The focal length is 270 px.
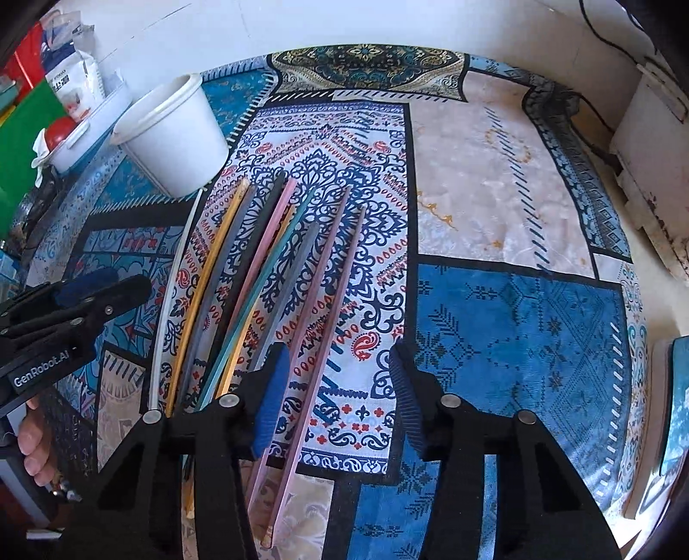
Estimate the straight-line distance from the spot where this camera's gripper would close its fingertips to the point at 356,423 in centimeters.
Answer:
4.0

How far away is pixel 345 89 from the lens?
0.257 m

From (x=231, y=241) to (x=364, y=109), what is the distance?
191 mm

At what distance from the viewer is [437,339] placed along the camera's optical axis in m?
0.144

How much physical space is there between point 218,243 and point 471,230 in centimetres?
18.3

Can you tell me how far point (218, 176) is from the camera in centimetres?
21.8

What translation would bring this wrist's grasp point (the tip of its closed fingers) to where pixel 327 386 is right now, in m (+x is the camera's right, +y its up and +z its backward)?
(-0.006, -0.020, -0.012)

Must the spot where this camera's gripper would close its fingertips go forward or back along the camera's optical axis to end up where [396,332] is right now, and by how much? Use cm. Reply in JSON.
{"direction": "forward", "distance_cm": 1.9}

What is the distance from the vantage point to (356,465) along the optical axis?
4.78 inches

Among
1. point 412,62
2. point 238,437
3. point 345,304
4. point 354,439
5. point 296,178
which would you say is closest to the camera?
point 238,437

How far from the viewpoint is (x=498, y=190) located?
7.12 inches

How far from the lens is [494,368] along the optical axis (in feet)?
0.436

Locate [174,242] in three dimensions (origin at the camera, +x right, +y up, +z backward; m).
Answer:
(-0.137, 0.035, -0.192)

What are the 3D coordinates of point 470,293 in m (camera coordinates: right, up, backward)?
(0.084, -0.005, -0.152)

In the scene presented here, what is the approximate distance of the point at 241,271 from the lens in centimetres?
17.1

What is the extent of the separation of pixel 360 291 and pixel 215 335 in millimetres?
96

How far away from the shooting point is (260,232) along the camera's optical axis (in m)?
0.181

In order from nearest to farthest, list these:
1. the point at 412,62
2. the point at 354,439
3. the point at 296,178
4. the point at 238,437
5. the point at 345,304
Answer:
the point at 238,437 → the point at 354,439 → the point at 345,304 → the point at 296,178 → the point at 412,62

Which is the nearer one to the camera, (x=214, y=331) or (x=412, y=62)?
(x=214, y=331)

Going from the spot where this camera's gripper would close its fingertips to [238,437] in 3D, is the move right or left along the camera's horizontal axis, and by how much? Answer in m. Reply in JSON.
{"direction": "left", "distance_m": 0.030}

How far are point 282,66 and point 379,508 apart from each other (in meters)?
0.445

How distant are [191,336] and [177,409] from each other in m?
0.052

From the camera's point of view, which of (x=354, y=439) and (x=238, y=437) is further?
(x=354, y=439)

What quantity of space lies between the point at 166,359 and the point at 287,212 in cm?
13.9

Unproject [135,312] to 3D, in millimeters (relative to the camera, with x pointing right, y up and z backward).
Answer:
(-164, -23, -171)

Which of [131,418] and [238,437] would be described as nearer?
[238,437]

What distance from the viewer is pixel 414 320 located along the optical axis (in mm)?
150
